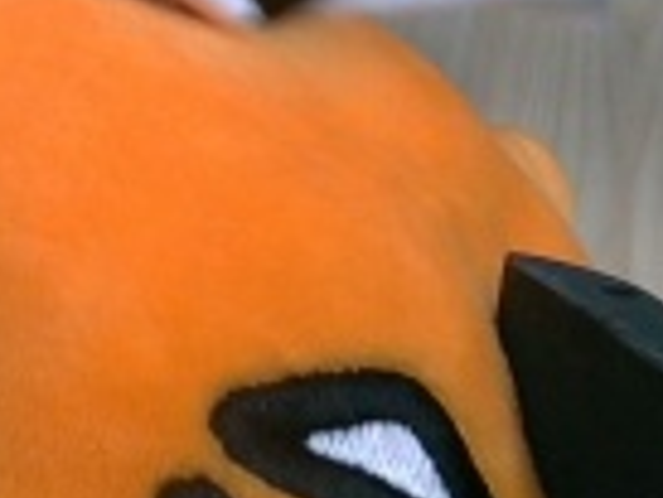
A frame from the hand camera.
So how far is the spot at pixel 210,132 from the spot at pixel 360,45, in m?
0.041
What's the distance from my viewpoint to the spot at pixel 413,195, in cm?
9.9
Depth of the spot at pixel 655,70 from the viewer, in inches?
11.0
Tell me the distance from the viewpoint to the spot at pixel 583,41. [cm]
28.4
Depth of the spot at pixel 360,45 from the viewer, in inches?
4.9
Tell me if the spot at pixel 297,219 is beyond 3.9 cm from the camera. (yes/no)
yes
